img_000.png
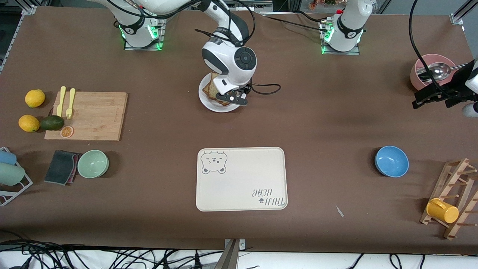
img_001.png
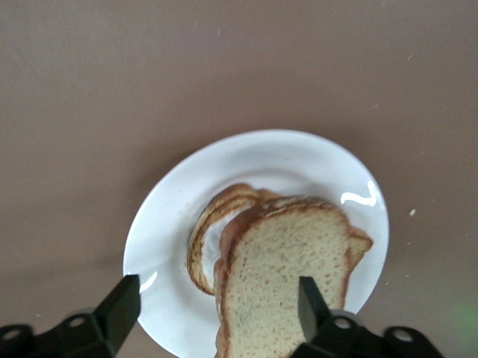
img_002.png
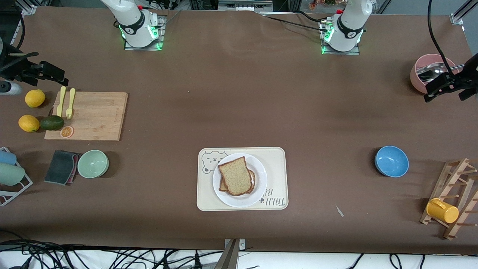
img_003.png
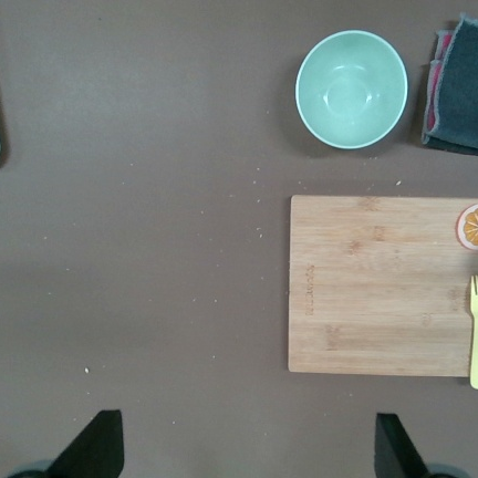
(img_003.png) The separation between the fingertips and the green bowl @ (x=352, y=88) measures 43.6cm.
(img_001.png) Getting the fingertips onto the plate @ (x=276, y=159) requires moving 3.8cm right, 6.8cm up and 6.3cm forward.
